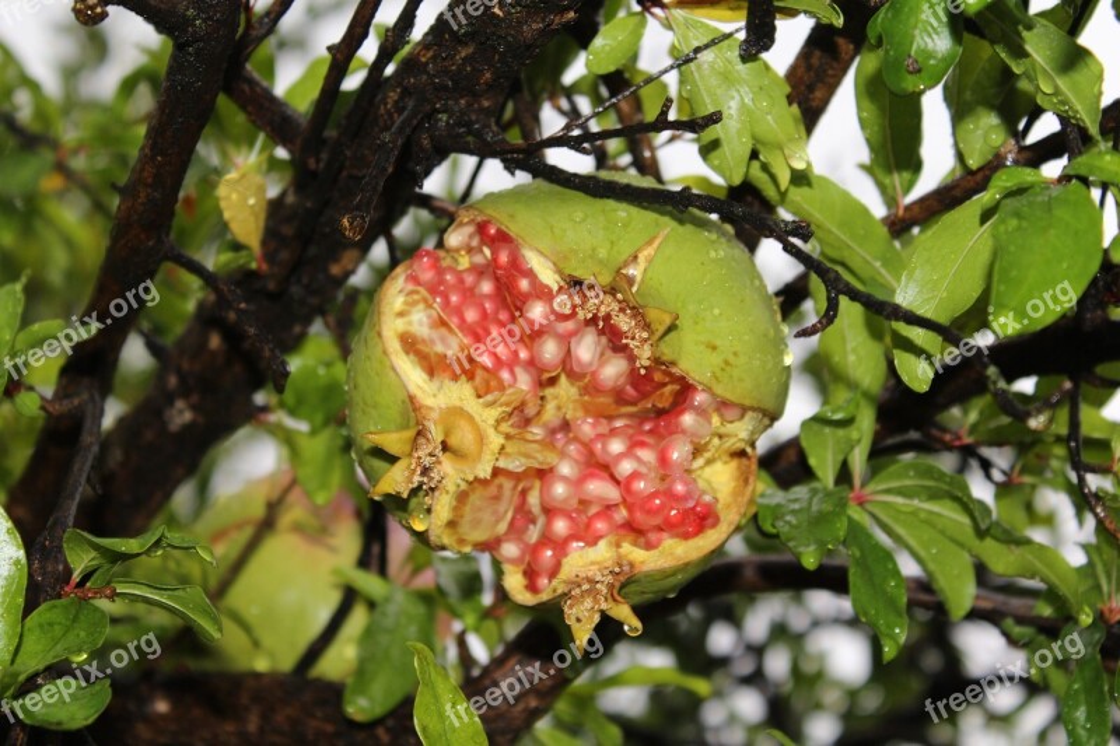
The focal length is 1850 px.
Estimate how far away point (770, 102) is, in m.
0.388
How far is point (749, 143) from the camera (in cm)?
38.8
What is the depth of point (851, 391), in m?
0.422
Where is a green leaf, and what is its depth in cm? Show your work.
Location: (941, 286)
Opposite edges: (903, 381), (975, 200)
Span in pixels = √((975 - 903)² + (381 - 200)²) = 195 px
Physical span ≈ 3.9 cm
Distance = focal length × physical span / span in pixels = 1850 × 3.9 / 195 = 37.0 cm
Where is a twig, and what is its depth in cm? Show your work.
Location: (601, 135)
Opposite edges: (478, 151), (721, 115)
Span in pixels = √((721 - 478)² + (151 - 115)²) = 246 px
Physical span ≈ 4.8 cm
Distance = focal length × physical span / span in pixels = 1850 × 4.8 / 246 = 36.1 cm
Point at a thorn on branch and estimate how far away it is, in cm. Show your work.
Location: (237, 317)
Opposite edges: (170, 242), (287, 379)
Span in pixels = √((287 - 170)² + (379 - 242)²) = 180 px
Physical span ≈ 4.0 cm
Distance = focal length × physical span / span in pixels = 1850 × 4.0 / 180 = 41.1 cm
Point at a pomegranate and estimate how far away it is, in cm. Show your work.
Location: (573, 395)
Opposite edges: (350, 366), (770, 420)
Span in pixels = √((770 - 350)² + (420 - 366)²) = 423 px
Physical span ≈ 9.1 cm
Distance = focal length × physical span / span in pixels = 1850 × 9.1 / 423 = 39.8 cm
